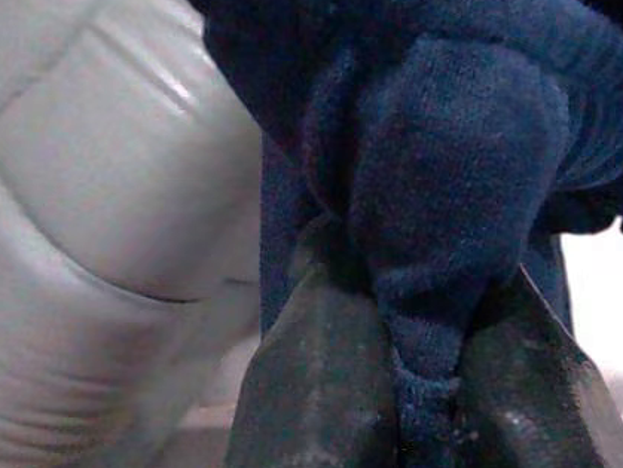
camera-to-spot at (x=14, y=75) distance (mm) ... 550
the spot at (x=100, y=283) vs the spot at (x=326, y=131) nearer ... spot at (x=326, y=131)
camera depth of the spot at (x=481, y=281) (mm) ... 62
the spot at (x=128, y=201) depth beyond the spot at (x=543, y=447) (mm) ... 414
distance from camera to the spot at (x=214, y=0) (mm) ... 63
